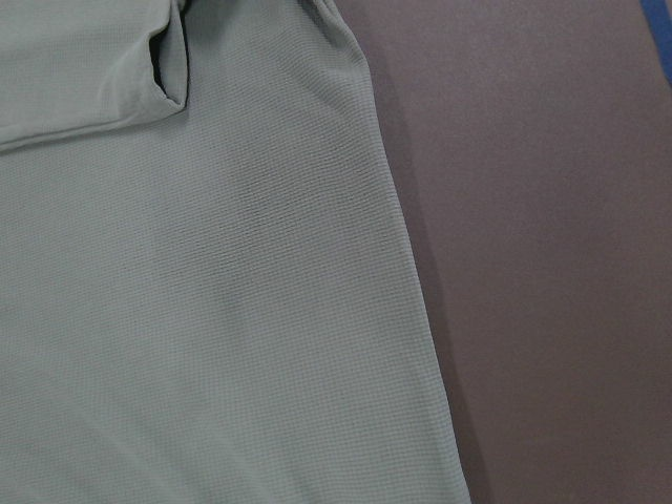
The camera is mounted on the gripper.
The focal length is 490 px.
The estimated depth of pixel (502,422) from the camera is 21.1 cm.
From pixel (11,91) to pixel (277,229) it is 20.2 cm.
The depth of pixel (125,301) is 26.2 cm.
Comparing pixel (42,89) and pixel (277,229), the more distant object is pixel (42,89).
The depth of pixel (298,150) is 25.2 cm.
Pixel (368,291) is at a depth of 23.2 cm.
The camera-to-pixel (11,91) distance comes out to 30.3 cm.
